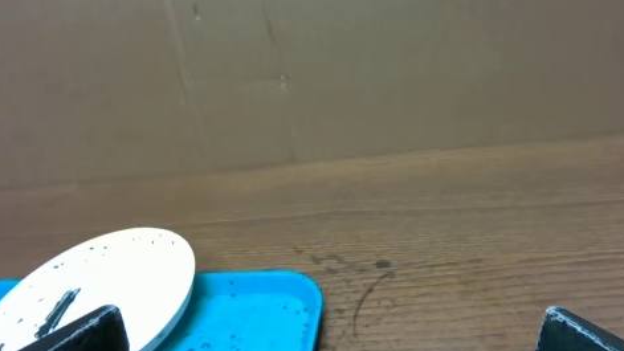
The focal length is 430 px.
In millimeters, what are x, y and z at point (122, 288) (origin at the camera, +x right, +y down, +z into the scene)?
(-182, 109, 423)

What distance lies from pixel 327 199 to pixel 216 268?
163mm

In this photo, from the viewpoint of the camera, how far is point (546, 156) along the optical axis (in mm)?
534

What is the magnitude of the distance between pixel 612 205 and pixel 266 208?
0.382 m

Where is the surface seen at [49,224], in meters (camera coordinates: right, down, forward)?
(-0.367, 0.069, 0.616)

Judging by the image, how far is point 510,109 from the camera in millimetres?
559

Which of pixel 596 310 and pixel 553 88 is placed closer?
pixel 596 310

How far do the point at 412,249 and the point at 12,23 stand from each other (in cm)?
64.9

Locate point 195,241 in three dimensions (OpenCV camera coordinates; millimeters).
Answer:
(-134, 76, 503)

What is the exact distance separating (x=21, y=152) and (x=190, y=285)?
0.550m

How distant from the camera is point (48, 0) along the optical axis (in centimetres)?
61.2

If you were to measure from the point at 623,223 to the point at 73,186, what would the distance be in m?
0.775

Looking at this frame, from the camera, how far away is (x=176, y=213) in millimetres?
575

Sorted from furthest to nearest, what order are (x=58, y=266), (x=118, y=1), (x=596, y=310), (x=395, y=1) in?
(x=118, y=1)
(x=395, y=1)
(x=58, y=266)
(x=596, y=310)

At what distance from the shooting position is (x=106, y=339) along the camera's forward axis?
0.089 meters

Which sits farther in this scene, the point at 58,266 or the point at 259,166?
the point at 259,166

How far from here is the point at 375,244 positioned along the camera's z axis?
1.424 feet

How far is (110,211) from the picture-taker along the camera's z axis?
0.621m

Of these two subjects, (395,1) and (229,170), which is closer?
(395,1)

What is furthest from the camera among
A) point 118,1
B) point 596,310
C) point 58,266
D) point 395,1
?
point 118,1

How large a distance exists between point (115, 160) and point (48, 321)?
14.22 inches

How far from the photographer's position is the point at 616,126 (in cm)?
54.3

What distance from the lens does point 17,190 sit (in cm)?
77.0
